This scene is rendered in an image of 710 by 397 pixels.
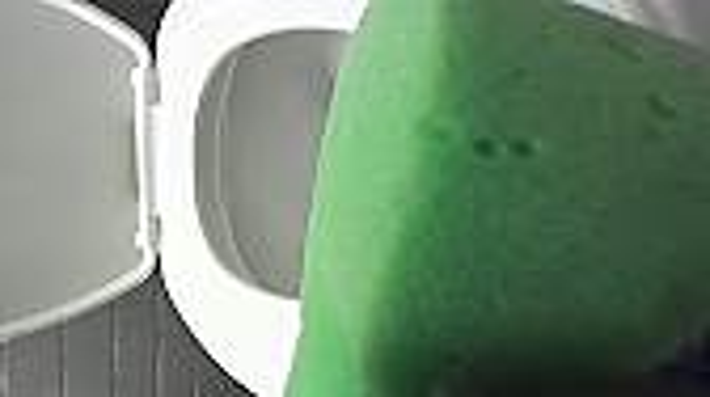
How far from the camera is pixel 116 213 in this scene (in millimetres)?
434

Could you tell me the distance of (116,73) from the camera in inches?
16.76

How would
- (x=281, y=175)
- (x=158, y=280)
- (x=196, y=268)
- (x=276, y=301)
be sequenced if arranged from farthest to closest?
(x=158, y=280), (x=281, y=175), (x=196, y=268), (x=276, y=301)

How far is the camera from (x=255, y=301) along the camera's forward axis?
31.1 centimetres

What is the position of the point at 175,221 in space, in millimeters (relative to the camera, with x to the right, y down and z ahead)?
(-187, 22, 407)

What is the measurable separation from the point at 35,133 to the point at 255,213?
25.9 centimetres

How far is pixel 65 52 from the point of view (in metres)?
0.41

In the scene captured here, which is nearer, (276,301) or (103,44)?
(276,301)

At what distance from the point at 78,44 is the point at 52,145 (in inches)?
4.63

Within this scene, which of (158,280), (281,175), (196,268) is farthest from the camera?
(158,280)

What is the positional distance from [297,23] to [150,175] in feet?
0.82

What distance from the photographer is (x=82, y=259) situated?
1.370 ft

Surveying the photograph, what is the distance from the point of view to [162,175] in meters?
0.42

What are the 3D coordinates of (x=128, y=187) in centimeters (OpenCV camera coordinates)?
(-25.7, -1.7, 43.8)

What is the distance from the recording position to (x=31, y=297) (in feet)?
1.28

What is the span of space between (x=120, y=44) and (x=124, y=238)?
0.23 metres

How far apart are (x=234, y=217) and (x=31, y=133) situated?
0.24 meters

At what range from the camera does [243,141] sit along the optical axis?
0.44 metres

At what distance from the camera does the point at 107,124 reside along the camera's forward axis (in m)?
0.43

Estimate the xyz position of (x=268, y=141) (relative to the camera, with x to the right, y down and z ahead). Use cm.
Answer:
(-9.4, -7.4, 45.4)

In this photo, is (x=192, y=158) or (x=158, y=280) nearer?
(x=192, y=158)

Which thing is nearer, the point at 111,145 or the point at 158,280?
the point at 111,145

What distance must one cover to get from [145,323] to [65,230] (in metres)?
0.41
